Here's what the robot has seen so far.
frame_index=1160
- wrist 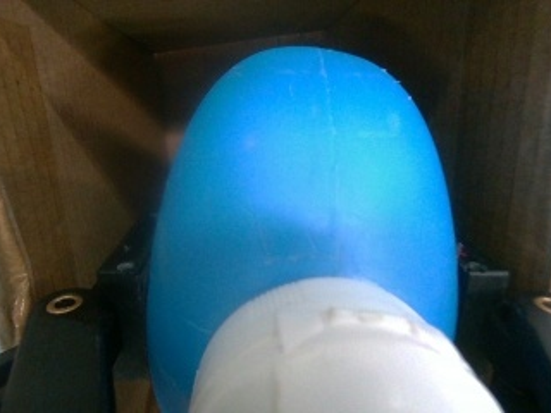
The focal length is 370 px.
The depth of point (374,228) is 0.067 m.
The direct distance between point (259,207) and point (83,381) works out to 0.037 m.
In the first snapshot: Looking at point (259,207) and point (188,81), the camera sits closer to point (259,207).
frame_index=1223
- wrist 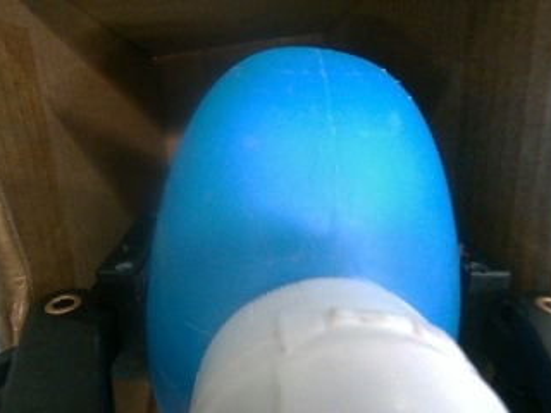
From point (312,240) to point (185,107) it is 0.158 m.
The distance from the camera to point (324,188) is 0.066 m.
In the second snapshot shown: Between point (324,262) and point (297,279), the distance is 0.006 m.
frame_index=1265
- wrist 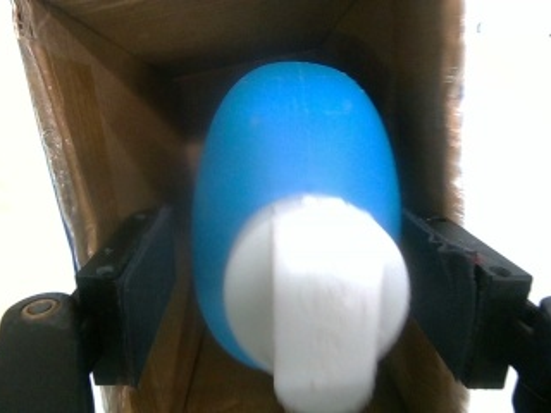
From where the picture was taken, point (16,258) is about 0.259 m away.
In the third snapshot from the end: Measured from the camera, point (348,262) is 0.066 m away.
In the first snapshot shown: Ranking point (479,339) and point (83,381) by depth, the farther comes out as point (479,339).
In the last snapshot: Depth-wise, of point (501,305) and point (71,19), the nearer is point (501,305).
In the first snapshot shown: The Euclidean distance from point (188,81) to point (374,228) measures 0.162 m.
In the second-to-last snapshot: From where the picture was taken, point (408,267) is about 0.071 m away.
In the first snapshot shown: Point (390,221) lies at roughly 0.068 m from the camera.
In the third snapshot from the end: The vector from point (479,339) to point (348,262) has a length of 0.036 m.
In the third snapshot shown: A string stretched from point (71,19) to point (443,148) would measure 0.104 m.
